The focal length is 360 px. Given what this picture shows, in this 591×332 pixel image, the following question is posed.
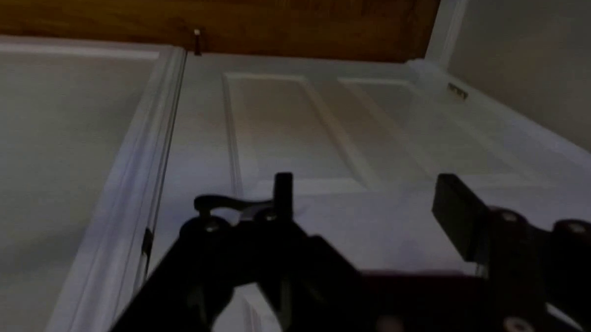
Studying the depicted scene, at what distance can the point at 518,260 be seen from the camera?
9.2 centimetres

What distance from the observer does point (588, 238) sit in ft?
0.357

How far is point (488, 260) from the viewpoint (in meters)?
0.095

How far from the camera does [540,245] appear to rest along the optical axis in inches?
4.52

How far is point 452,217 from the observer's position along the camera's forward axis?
147 mm

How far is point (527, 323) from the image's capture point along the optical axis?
6.9cm

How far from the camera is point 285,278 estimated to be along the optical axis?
0.100 metres

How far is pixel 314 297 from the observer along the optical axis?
0.275 feet

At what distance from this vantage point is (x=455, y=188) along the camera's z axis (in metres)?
0.147
